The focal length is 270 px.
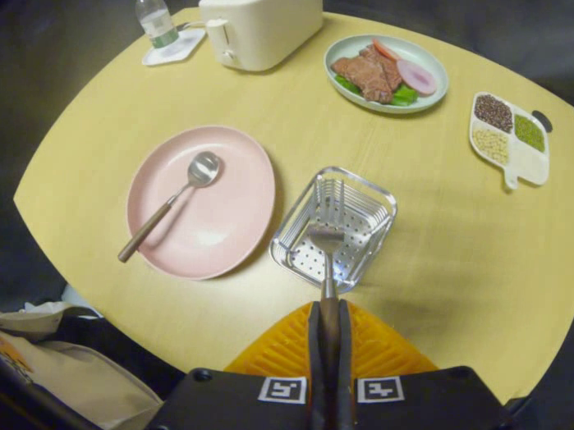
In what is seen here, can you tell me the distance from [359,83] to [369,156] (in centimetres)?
12.3

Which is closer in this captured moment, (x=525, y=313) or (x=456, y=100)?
(x=525, y=313)

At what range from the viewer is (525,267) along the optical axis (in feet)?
0.84

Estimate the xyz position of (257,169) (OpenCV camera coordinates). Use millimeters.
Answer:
(-38, -65, 333)

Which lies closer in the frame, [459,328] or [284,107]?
[459,328]

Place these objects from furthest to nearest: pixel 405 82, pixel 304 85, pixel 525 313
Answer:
pixel 304 85
pixel 405 82
pixel 525 313

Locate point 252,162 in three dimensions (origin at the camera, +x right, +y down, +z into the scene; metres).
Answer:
(-0.045, -0.075, 0.336)

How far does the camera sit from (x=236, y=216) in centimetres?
32.5

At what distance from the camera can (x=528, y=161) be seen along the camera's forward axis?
273 millimetres

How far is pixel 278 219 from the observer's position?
1.062ft

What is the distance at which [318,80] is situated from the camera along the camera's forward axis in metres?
0.38

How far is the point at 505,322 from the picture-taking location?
0.24 meters

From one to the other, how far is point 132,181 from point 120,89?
0.33m

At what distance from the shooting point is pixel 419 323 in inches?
10.45

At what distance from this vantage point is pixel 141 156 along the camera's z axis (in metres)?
0.38

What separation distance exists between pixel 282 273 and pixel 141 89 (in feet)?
1.60

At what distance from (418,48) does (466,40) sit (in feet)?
0.76

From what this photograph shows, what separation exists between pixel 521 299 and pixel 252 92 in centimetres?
54.0

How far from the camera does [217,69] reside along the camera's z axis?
0.42 metres

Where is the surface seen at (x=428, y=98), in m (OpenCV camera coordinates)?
(0.208, -0.204, 0.331)

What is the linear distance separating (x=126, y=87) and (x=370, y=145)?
530mm

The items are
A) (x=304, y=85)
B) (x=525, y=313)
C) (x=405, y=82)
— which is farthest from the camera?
(x=304, y=85)
